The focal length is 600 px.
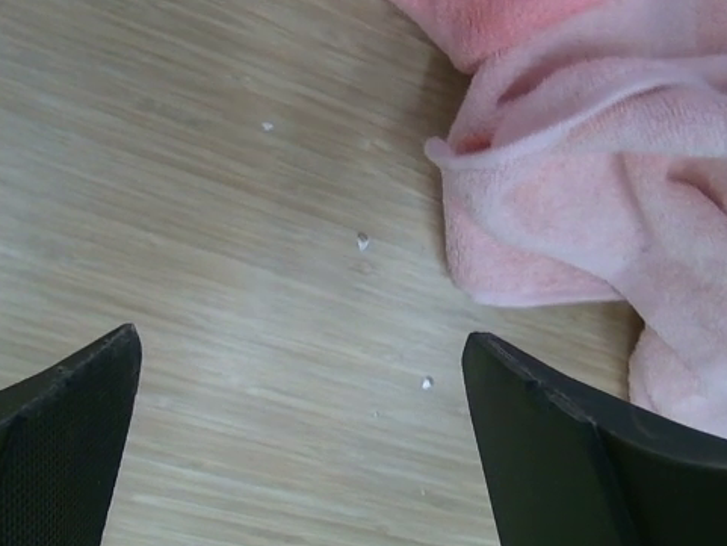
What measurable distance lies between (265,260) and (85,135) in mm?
86

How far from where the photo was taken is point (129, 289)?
240 millimetres

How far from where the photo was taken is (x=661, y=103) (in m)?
0.179

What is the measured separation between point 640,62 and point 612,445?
0.469 feet

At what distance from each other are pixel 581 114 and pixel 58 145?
0.185m

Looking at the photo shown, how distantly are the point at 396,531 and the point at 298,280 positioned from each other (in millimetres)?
145

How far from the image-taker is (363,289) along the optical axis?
0.262 meters

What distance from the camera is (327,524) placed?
0.293 meters

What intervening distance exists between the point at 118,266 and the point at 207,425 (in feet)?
0.271

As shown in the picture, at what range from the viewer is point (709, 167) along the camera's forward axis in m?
0.208

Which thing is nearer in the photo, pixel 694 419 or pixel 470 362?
pixel 470 362

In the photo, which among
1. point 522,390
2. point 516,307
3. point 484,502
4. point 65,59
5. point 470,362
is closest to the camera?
point 522,390

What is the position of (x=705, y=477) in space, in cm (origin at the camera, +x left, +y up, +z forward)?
(-3.5, -2.1, 6.4)

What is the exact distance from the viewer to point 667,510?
0.070 metres

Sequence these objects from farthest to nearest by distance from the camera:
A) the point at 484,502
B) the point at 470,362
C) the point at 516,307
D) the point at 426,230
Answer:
1. the point at 484,502
2. the point at 516,307
3. the point at 426,230
4. the point at 470,362

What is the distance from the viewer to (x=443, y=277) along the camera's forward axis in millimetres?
269

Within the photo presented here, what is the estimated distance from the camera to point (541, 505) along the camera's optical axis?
10.5 centimetres

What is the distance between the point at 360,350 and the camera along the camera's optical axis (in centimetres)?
27.0

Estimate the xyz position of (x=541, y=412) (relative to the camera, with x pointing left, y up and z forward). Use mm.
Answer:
(-31, -24, 104)

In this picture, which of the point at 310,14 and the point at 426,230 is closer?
the point at 310,14

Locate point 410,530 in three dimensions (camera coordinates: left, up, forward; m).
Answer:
(-0.024, -0.131, 0.305)

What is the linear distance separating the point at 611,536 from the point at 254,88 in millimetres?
197
